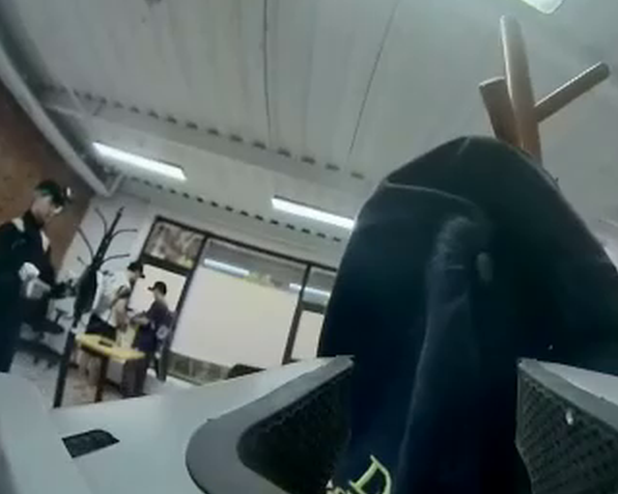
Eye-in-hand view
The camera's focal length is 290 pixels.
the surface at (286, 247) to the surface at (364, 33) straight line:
3.26 meters
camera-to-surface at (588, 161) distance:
1.36 meters
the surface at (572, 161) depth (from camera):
1.43 meters
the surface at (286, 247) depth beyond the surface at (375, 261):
4.21 meters
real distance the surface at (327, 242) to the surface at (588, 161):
3.43 meters
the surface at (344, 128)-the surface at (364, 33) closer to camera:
The surface at (364, 33)
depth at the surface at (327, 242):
4.32 meters
